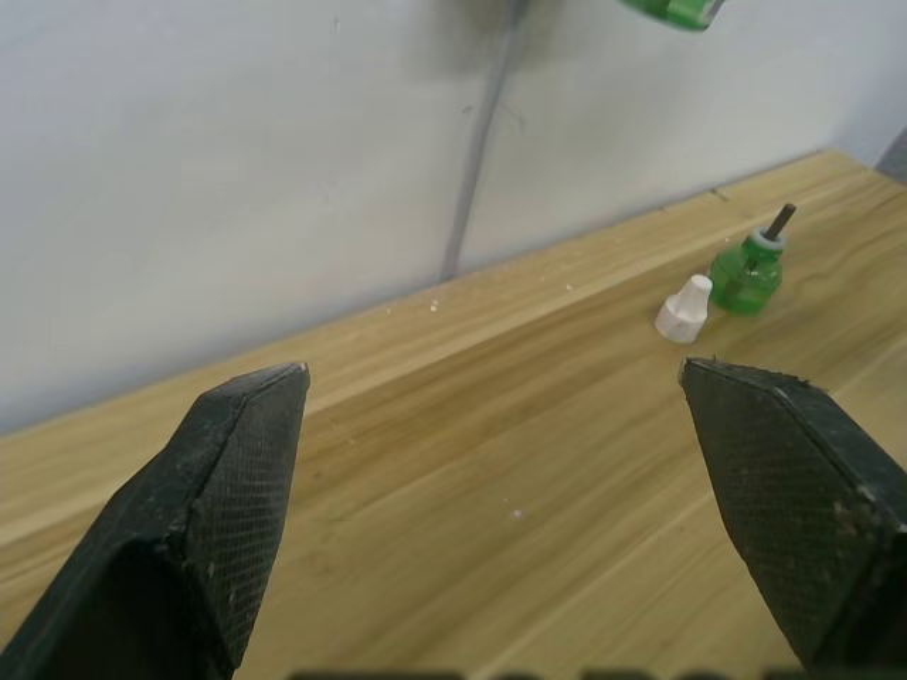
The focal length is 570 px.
the small white cap seen at (685, 312) real width = 25 mm
the green bottle seen at (744, 275) depth value = 367 mm
length of the small white cap seen at (685, 312) = 43 mm
